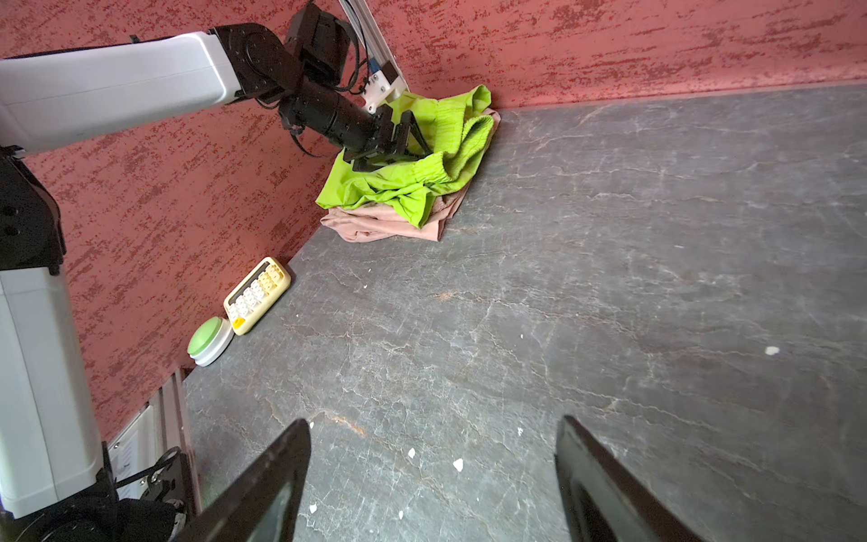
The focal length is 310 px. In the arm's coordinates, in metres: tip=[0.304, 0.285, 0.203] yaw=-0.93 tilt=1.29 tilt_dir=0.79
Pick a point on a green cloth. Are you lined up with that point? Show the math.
Green cloth: at (404, 185)
Going straight down, the gripper lands at: (553, 520)
Error right in the image ≈ -0.092 m
Error up in the image ≈ 0.367 m
Image right, in the arm's axes = (cos(yaw), sin(yaw)) = (cos(-0.93), sin(-0.93)) = (0.598, -0.802)
Image up, in the arm's axes = (-sin(yaw), cos(yaw)) = (0.802, 0.598)
Move = error right × image right + error up × image up = -0.092 × (0.598, -0.802) + 0.367 × (0.802, 0.598) = (0.239, 0.293) m
Target = tip + move = (0.304, 0.285) + (0.239, 0.293) = (0.543, 0.578) m
Distance to move = √(0.239² + 0.293²) = 0.378 m
Lined up (within 0.02 m)? 0.378 ≥ 0.02, so no
